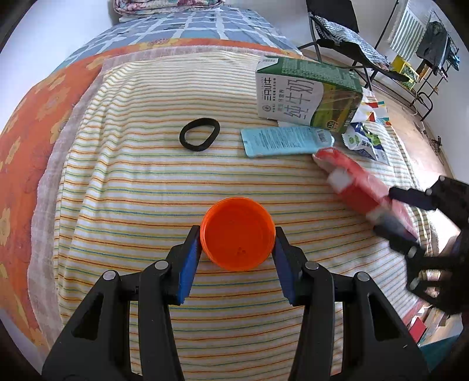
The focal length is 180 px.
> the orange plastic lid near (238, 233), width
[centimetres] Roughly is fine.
5 centimetres
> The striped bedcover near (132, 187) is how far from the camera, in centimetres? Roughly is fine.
14 centimetres
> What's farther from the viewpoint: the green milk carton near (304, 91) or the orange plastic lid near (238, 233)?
the green milk carton
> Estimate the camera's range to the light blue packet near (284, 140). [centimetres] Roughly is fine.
18 centimetres
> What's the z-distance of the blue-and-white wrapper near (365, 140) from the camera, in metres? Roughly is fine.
0.19 metres
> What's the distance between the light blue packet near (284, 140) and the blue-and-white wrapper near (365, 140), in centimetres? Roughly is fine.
12 centimetres
